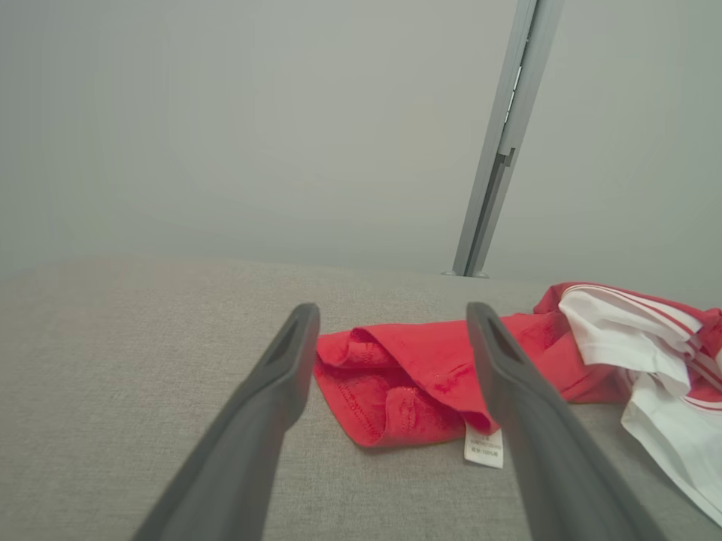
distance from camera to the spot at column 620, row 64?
59.4 centimetres
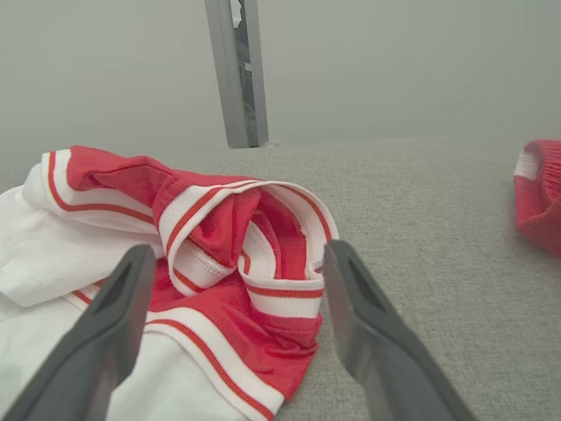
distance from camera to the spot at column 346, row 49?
61.7 centimetres
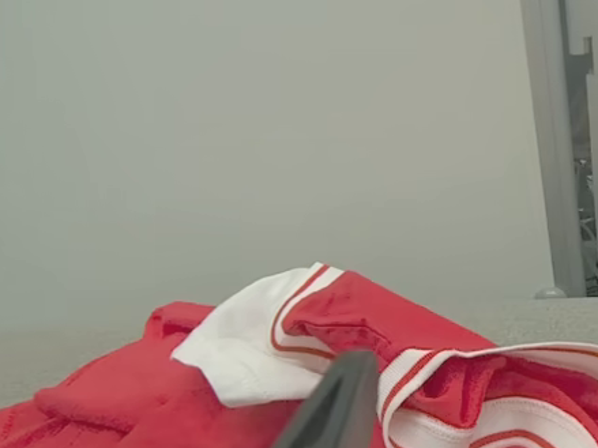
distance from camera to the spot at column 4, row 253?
100.8 centimetres
